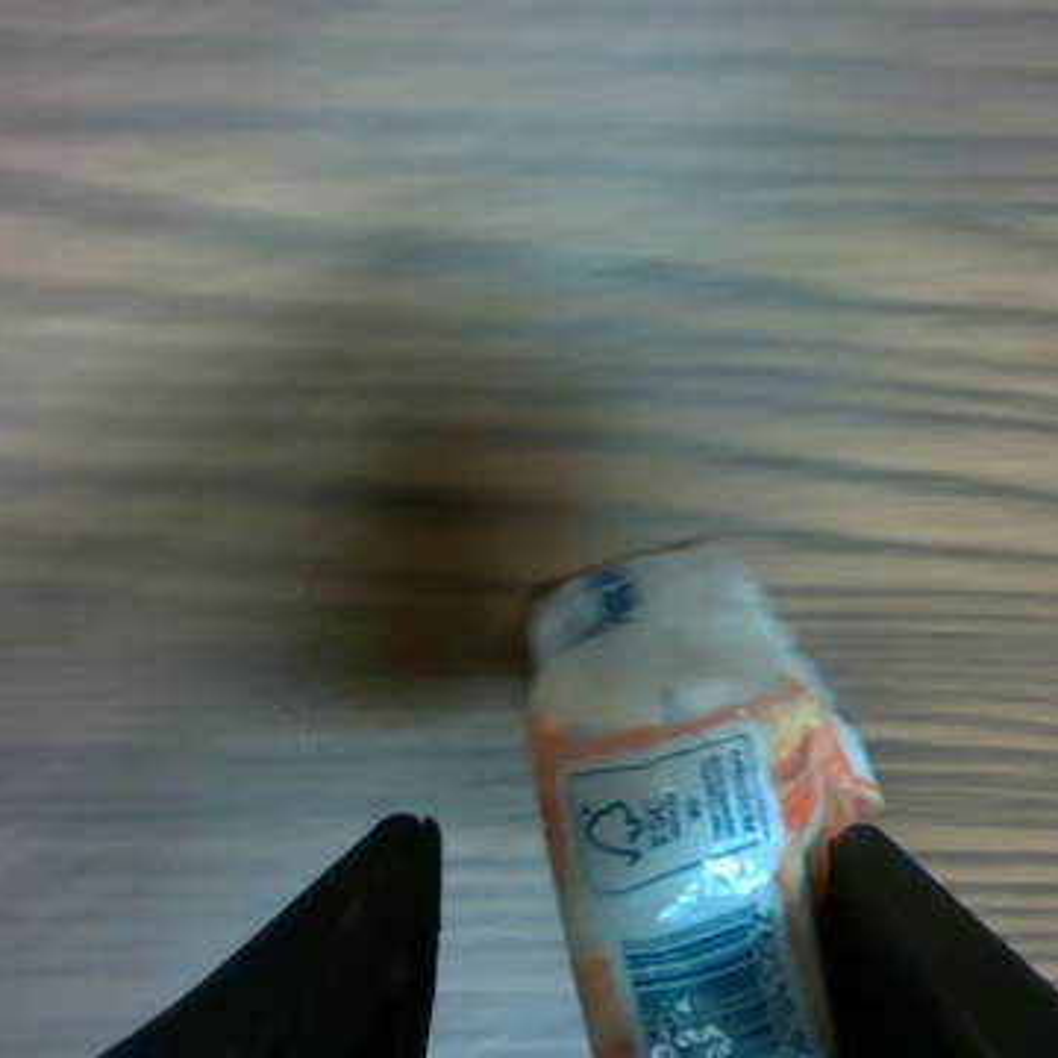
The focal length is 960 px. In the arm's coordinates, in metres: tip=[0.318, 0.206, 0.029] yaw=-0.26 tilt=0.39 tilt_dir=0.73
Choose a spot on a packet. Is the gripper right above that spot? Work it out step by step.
Packet: pixel (703, 780)
Going straight down, the gripper lands at: (639, 875)
Offset right in the image ≈ 0.002 m
Offset up in the image ≈ 0.015 m
Image right, in the arm's axes = (cos(yaw), sin(yaw)) = (cos(-0.26), sin(-0.26)) = (0.966, -0.257)
Image up, in the arm's axes = (-sin(yaw), cos(yaw)) = (0.257, 0.966)
Move = offset right * image right + offset up * image up = 0.002 * (0.966, -0.257) + 0.015 * (0.257, 0.966) = (0.006, 0.014) m
New position = tip + move = (0.318, 0.206) + (0.006, 0.014) = (0.324, 0.220) m
Distance to move = sqrt(0.006^2 + 0.014^2) = 0.015 m
Lined up (within 0.02 m)? 0.015 < 0.02, so yes
